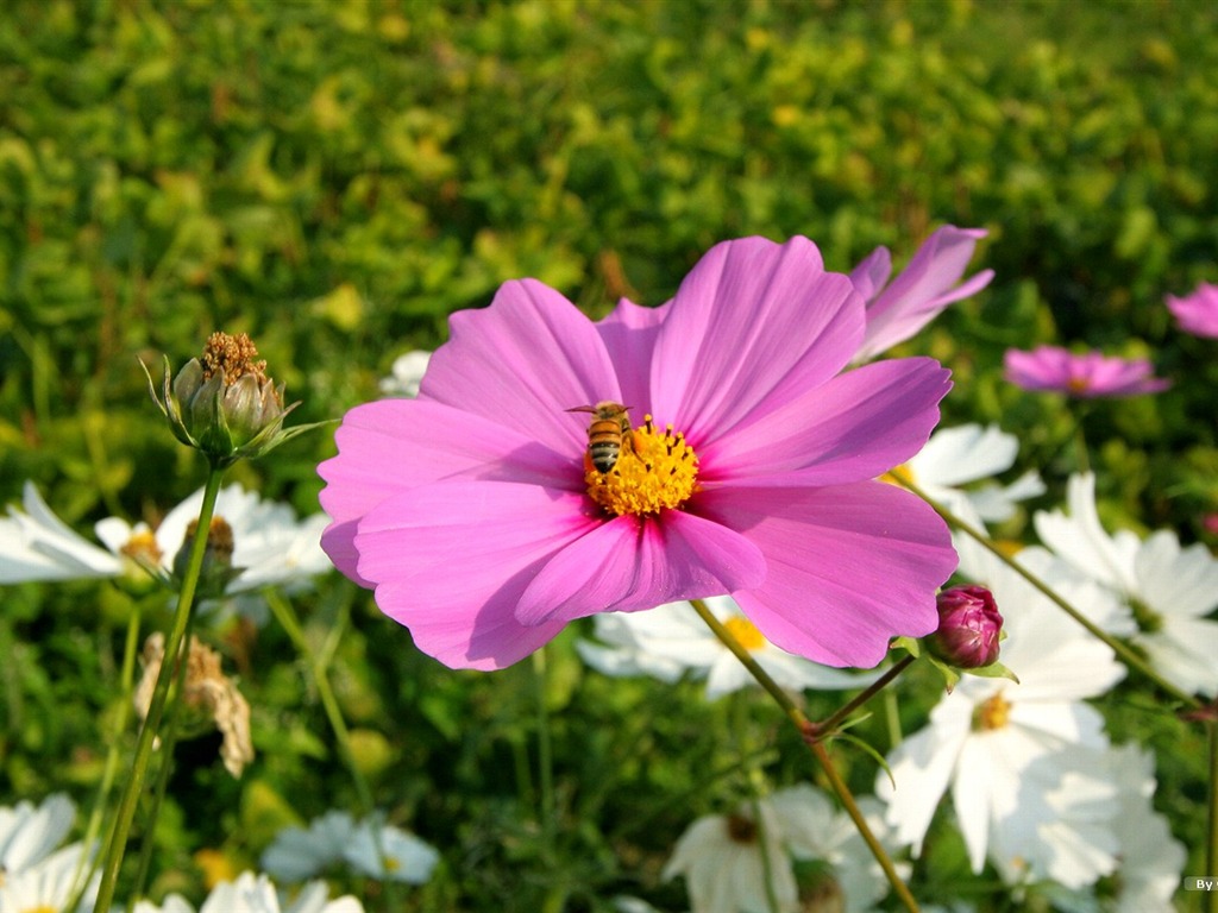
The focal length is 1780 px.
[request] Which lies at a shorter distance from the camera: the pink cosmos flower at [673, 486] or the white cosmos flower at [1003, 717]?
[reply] pink cosmos flower
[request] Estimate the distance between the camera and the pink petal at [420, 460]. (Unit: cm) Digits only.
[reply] 22.9
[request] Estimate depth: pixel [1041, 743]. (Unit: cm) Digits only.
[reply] 31.5
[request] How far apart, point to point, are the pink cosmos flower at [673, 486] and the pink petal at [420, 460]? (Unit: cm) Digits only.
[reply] 3.4
